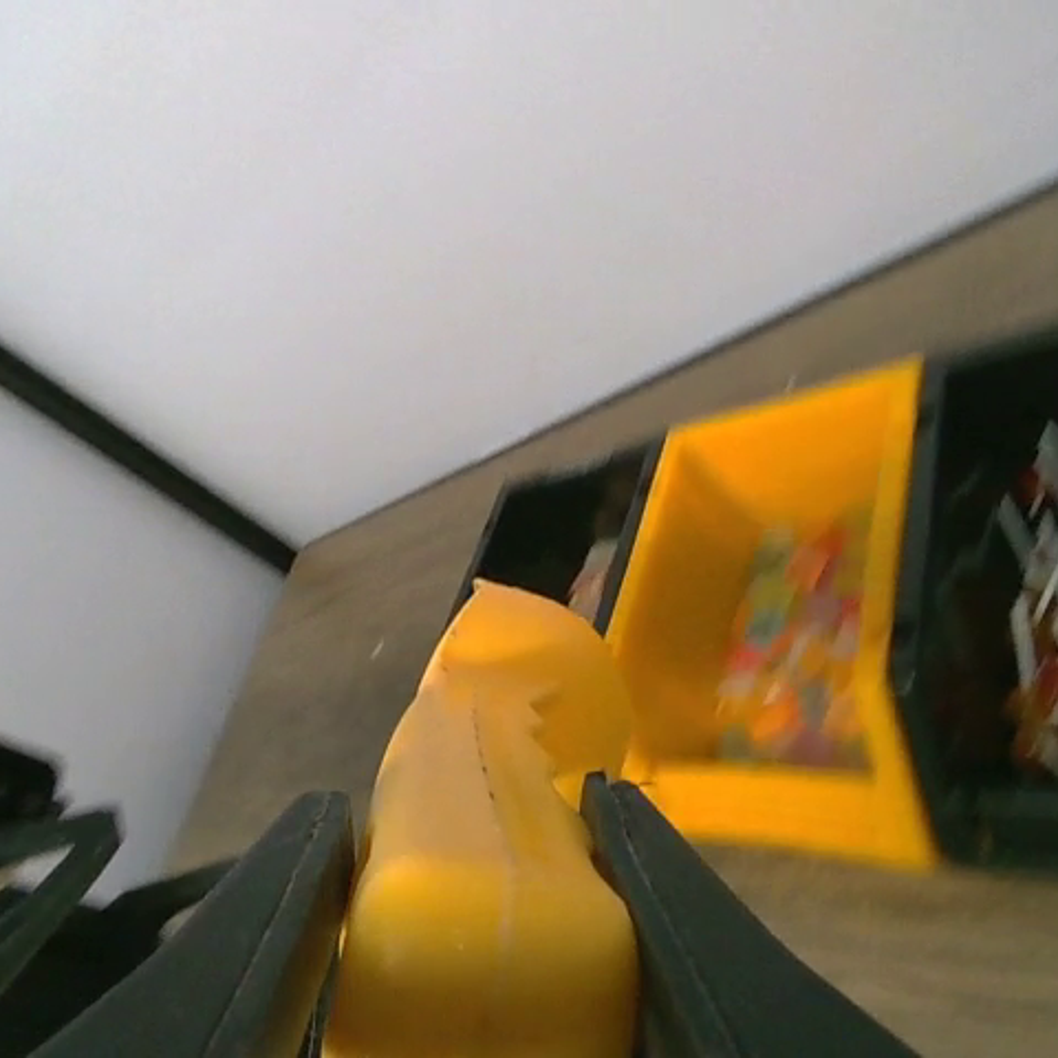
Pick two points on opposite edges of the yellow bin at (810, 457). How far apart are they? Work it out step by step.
Physical size ≈ 18.4 cm
Edge pixels: (760, 407), (774, 843)
Size in the image = √((774 - 760)² + (843 - 407)²) = 436 px
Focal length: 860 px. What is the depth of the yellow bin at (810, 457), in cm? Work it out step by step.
Depth = focal length · physical size / size in the image = 860 · 18.4 / 436 = 36.3 cm
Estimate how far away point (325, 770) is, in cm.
63.0
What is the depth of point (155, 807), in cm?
79.9
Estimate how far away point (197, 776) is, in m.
0.834
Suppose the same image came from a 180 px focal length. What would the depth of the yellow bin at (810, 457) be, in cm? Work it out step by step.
Depth = focal length · physical size / size in the image = 180 · 18.4 / 436 = 7.6 cm
